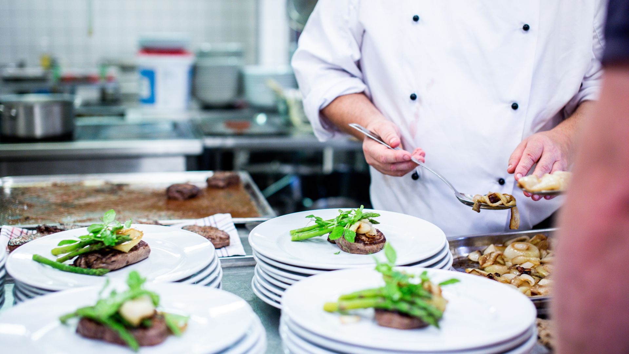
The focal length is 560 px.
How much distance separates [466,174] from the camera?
1763 millimetres

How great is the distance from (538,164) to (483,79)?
403mm

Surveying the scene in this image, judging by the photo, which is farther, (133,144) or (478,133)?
(133,144)

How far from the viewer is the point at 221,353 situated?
0.75m

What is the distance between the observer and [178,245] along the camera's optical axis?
1.20m

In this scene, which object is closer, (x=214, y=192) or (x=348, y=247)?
(x=348, y=247)

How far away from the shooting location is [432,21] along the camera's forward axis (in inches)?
69.4

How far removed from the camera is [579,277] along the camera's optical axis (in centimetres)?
59

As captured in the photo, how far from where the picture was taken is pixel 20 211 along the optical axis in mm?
1922

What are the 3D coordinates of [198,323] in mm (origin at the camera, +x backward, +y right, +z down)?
(-824, -171, 216)

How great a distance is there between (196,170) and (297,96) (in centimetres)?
96

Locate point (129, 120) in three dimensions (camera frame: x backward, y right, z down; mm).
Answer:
(-4145, -1372, -419)

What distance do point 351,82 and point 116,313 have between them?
1.26 m

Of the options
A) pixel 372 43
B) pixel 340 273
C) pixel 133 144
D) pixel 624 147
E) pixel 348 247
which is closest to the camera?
pixel 624 147

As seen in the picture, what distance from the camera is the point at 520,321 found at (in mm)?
821

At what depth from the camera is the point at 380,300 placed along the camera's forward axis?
850 mm

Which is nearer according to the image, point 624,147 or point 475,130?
point 624,147

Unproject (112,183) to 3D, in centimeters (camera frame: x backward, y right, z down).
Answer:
(-236, -85, 3)

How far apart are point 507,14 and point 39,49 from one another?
5.80m

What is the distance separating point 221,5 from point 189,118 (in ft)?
8.31

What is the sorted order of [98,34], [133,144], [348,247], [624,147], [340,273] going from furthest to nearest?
[98,34] → [133,144] → [348,247] → [340,273] → [624,147]

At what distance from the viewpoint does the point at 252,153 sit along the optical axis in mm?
4762

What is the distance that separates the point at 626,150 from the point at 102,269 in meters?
0.89
